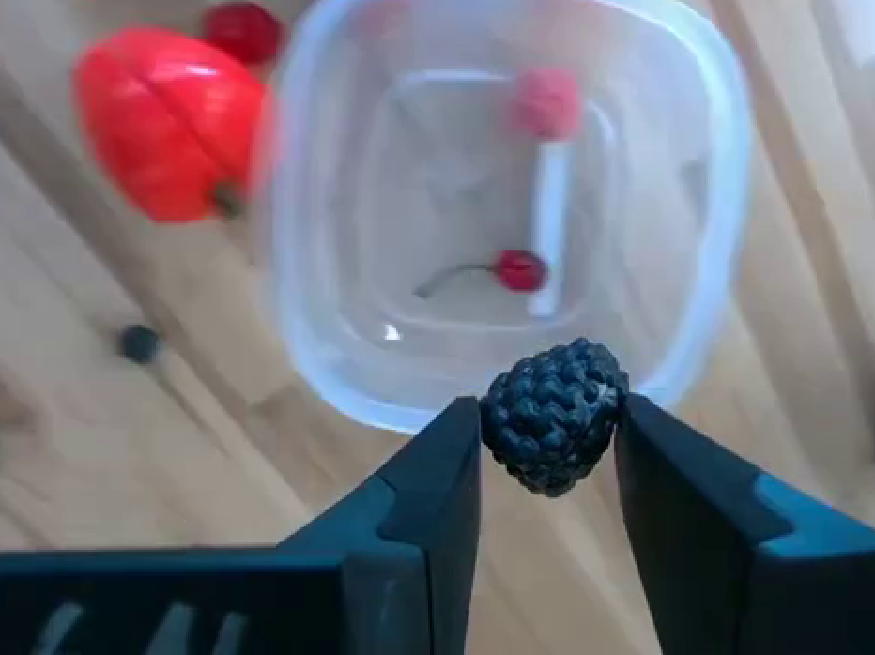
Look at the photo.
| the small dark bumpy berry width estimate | 1.1 inches |
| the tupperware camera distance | 9.7 inches |
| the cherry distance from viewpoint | 10.3 inches |
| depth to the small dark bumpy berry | 4.0 inches |
